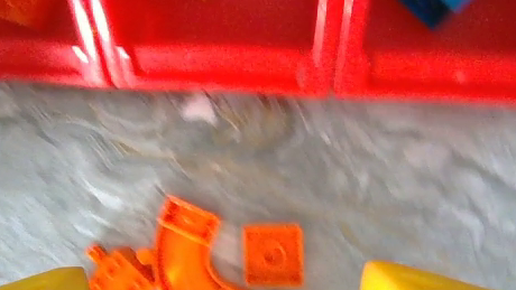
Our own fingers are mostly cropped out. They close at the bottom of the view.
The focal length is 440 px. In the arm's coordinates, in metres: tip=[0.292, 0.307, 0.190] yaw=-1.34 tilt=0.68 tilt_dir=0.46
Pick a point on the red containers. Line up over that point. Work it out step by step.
Red containers: at (219, 65)
Where the gripper would land: (277, 245)
Offset right in the picture ≈ -0.022 m
Offset up in the picture ≈ 0.094 m
Picture right, in the arm's axes = (cos(yaw), sin(yaw)) = (cos(-1.34), sin(-1.34)) = (0.229, -0.973)
Picture up, in the arm's axes = (-sin(yaw), cos(yaw)) = (0.973, 0.229)
Move = offset right * picture right + offset up * picture up = -0.022 * (0.229, -0.973) + 0.094 * (0.973, 0.229) = (0.086, 0.043) m
Goal = tip + move = (0.292, 0.307) + (0.086, 0.043) = (0.378, 0.350) m
Length of the move = sqrt(0.086^2 + 0.043^2) = 0.096 m
Lined up before the move (within 0.02 m)? 0.096 >= 0.02, so no
